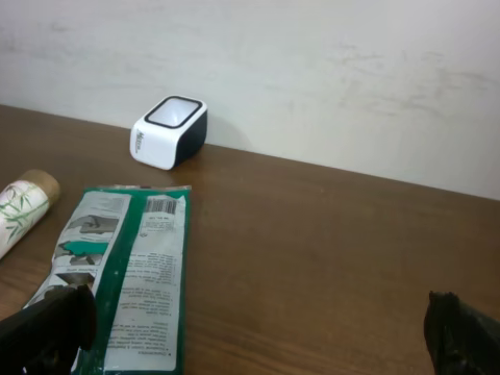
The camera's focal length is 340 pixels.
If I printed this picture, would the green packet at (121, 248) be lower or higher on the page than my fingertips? The green packet at (121, 248) is higher in the picture.
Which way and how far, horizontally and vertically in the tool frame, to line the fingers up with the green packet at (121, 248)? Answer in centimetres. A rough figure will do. It's 13 centimetres left and 13 centimetres down in the gripper's frame.
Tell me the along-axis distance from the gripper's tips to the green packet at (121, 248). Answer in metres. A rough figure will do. Still 0.21 metres.
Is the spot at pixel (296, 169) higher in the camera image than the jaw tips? Yes.
